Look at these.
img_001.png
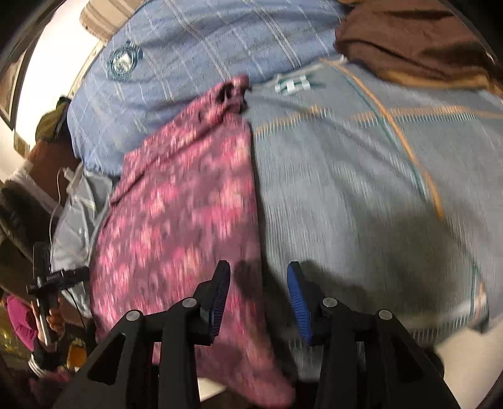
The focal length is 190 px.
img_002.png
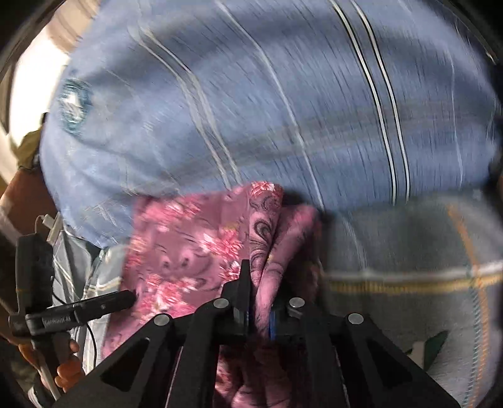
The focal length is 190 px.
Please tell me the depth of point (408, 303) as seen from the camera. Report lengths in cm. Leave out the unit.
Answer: 9.3
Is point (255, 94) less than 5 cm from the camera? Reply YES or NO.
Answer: NO.
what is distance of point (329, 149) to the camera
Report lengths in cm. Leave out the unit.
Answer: 12.9
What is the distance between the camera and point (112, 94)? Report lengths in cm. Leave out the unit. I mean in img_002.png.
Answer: 14.9
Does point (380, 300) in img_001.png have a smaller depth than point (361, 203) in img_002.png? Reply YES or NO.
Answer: YES.
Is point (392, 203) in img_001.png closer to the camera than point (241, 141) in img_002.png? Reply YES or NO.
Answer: YES.
